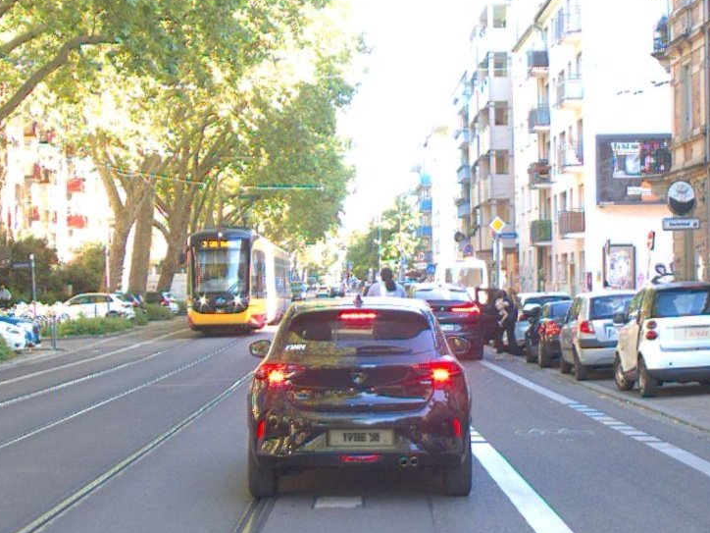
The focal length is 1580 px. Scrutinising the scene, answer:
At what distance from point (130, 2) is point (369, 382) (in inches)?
892

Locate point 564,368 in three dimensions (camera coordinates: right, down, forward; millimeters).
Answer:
(3990, 1857, 30056)

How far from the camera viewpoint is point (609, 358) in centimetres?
2711

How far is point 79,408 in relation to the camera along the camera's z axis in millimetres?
21177

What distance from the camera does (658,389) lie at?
22.5 metres

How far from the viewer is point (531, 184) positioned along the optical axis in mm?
75895

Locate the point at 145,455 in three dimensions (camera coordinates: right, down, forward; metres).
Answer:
(-1.99, 1.72, 15.09)

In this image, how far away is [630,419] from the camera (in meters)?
18.9

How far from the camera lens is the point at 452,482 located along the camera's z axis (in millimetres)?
11812

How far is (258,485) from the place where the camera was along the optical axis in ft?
37.7

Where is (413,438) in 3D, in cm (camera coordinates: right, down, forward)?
(41, 116, 1123)

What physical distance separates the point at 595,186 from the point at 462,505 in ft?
180

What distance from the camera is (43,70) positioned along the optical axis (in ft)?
167

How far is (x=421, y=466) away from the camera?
11.5m
